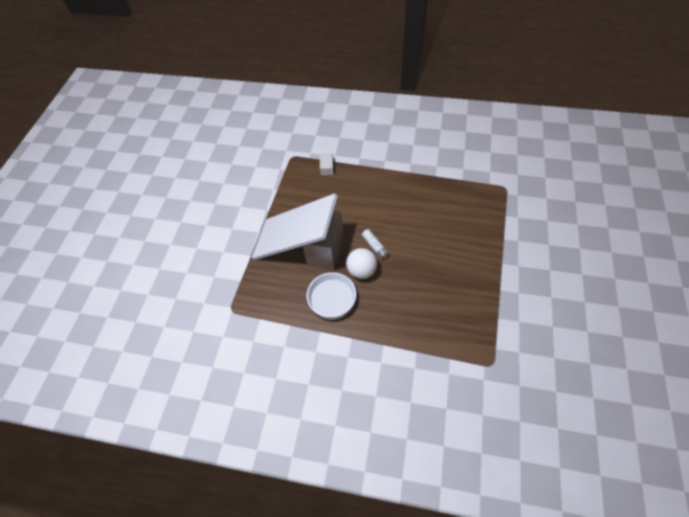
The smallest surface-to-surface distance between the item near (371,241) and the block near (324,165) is 13.2 centimetres.
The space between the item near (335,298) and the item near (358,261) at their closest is 0.7 centimetres.
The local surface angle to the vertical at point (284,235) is 53°.
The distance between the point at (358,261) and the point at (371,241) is 6.0 centimetres.
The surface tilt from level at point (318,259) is 90°.
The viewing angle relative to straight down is 31°.
